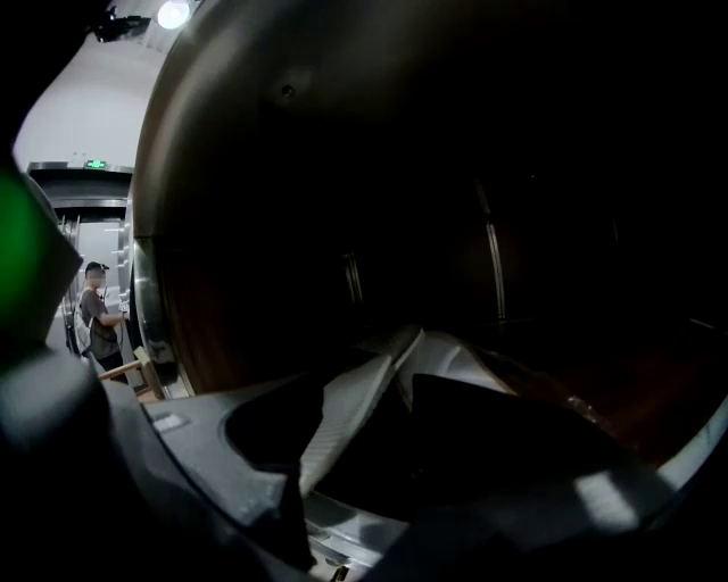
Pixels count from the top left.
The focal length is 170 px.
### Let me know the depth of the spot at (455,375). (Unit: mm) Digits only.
149

